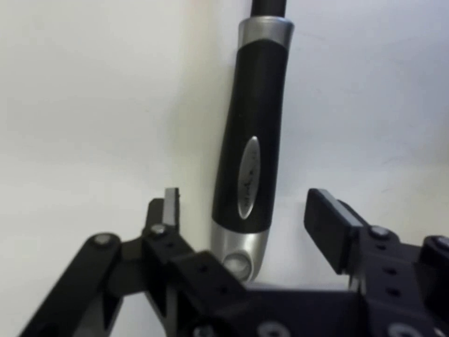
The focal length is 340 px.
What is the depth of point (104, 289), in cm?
9.8
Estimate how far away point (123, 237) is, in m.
0.195
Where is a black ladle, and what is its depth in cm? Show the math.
Location: (256, 113)
Edges: (223, 136), (279, 143)
Size in pixels = sqrt((279 - 223)^2 + (143 - 136)^2) = 56 px
True size ≈ 2.7 cm
Depth = focal length * true size / size in pixels = 340 * 2.7 / 56 = 16.4 cm
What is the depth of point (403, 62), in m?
0.182
